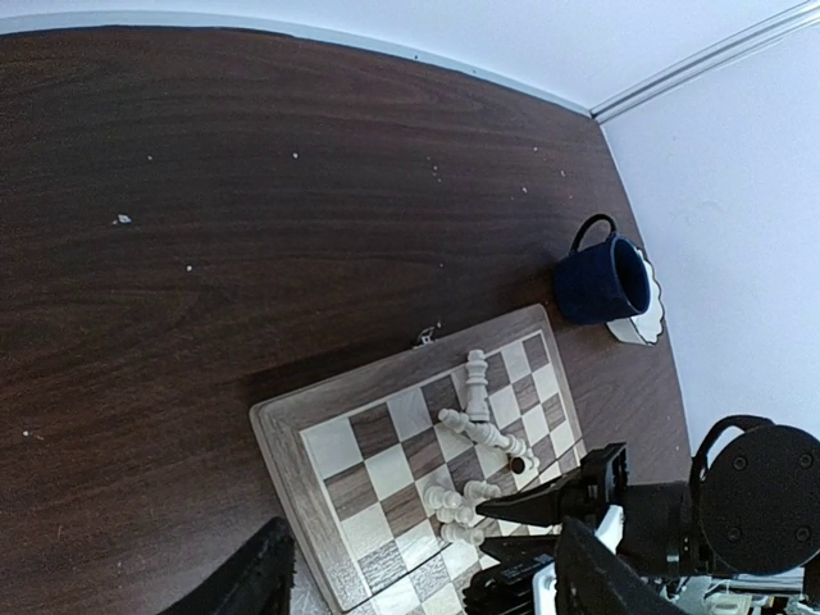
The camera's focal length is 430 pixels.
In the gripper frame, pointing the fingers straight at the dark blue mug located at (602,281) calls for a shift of 18.0 centimeters right and 4.8 centimeters down.
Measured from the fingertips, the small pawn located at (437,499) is 20.5 centimeters away.
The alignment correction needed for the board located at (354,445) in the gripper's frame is 4.5 centimeters left and 9.3 centimeters down.
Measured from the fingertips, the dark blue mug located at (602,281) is 38.1 centimeters away.
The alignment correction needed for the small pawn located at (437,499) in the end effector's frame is 0.8 centimeters right and 14.4 centimeters down.
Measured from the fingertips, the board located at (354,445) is 17.7 centimeters away.
